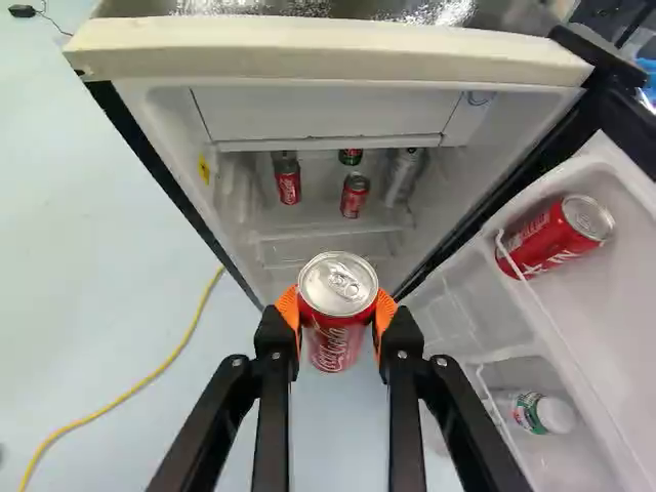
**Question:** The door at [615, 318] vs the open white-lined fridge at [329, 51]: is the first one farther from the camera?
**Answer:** yes

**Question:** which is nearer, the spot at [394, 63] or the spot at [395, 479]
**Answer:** spot at [395, 479]

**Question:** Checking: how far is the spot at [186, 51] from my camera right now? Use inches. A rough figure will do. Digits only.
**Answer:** 7

